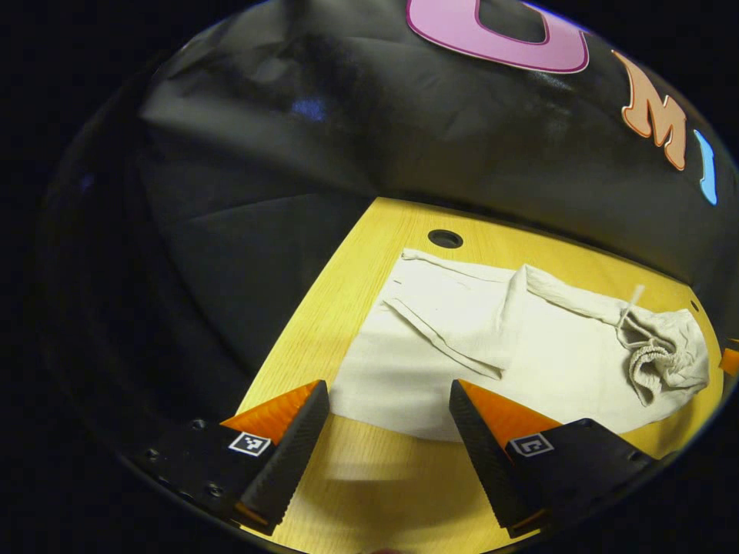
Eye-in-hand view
how much behind pixel (477, 146) is pixel (268, 267)
Answer in centimetres. Roughly is fine. Leave out the unit.
17
What distance separates pixel (412, 144) from the camera (centimetres)? Roughly is fine. Leave out the unit.
35
Pixel (272, 258) to pixel (412, 144), how far (centimetres)? Roughly is fine. Leave out the unit.
36
Measure how much further back pixel (272, 258) is relative to pixel (471, 354). Answer in centimetres. Roughly is fine. Leave out the unit.
28
